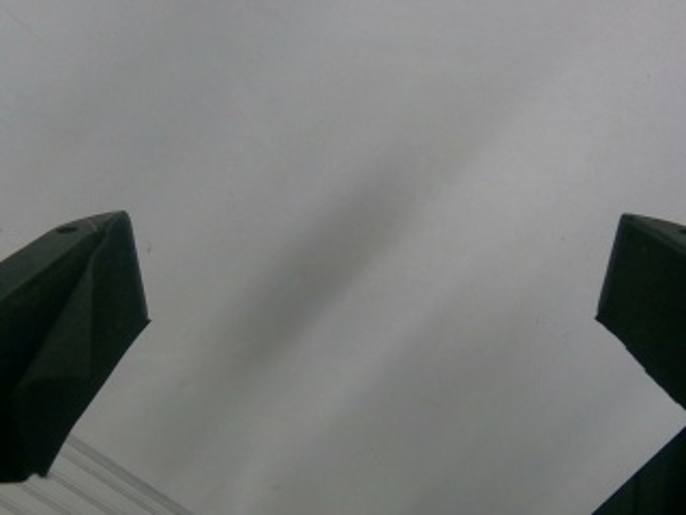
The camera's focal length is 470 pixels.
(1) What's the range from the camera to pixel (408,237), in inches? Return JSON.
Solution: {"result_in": 6.8}
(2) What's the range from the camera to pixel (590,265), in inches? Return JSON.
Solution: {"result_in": 7.1}
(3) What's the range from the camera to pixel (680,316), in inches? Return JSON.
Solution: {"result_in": 2.9}
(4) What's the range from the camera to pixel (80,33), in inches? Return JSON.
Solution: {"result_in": 6.1}
